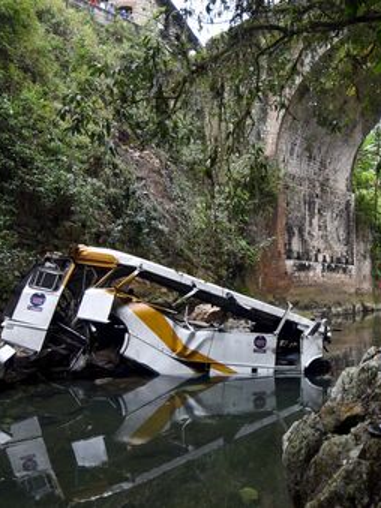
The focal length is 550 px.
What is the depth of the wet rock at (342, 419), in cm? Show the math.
Edge pixels: (319, 416), (365, 416)
True span ~ 36.8 cm
Span in pixels = 365 - 319 = 46 px
Distance from the camera = focal length * true span / span in pixels = 550 * 36.8 / 46 = 440.0 cm
